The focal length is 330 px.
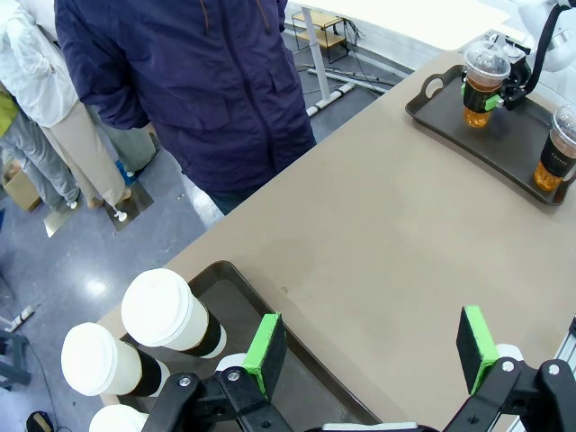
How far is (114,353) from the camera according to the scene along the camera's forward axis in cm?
30.8

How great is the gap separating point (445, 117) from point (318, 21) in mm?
1984

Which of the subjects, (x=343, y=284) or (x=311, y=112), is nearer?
(x=343, y=284)

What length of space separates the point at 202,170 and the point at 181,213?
3.587 feet

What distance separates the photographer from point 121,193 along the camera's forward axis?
5.866 ft

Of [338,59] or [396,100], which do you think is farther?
[338,59]

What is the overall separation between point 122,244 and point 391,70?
219.1cm

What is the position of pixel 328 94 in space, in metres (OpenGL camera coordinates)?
(0.268, 0.838, -2.055)

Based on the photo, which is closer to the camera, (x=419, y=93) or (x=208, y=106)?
(x=208, y=106)

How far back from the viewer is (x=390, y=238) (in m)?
0.514

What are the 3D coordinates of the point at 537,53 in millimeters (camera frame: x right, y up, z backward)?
(475, 318, -427)

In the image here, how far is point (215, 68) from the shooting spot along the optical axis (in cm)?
52.1

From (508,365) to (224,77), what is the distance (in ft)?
1.908

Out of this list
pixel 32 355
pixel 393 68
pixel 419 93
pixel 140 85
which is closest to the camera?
pixel 140 85

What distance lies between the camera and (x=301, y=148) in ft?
2.558

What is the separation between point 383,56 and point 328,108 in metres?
0.669

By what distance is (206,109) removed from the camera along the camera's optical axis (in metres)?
0.578

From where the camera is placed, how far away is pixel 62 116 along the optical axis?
1.239 m

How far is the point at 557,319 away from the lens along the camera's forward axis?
375mm

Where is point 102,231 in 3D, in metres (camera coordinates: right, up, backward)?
(-1.133, -0.067, -1.773)

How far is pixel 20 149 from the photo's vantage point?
150.3 centimetres

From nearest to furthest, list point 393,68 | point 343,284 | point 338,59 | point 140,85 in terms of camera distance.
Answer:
point 343,284 → point 140,85 → point 393,68 → point 338,59

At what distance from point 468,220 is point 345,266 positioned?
0.758ft
